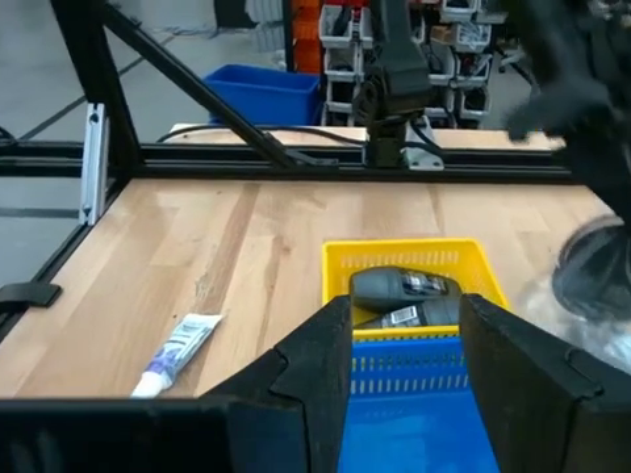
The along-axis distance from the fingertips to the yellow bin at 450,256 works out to 0.289m.
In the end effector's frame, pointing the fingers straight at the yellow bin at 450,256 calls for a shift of 0.074m to the right and 0.108m down.
